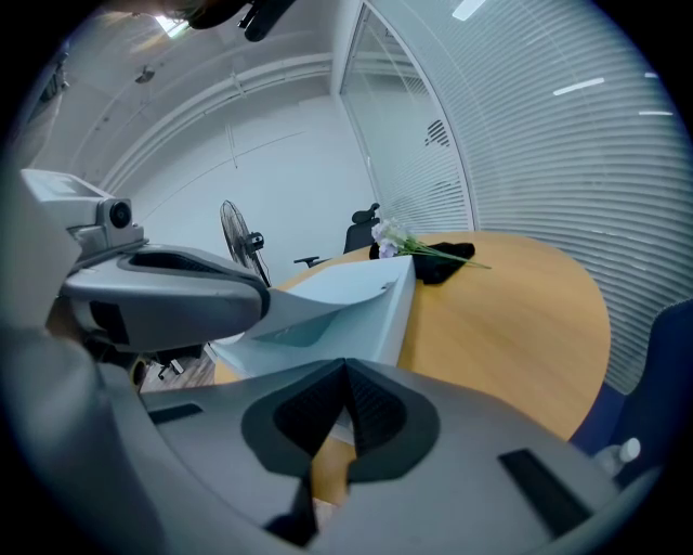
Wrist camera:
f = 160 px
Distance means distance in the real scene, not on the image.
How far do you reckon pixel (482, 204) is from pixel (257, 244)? 5.1 feet
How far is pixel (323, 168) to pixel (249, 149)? 3.0 feet
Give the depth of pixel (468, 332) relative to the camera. 0.6 feet
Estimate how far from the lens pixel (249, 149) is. 4.6 feet
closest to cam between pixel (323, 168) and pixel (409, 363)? Pixel (409, 363)
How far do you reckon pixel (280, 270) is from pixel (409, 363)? 6.1 feet
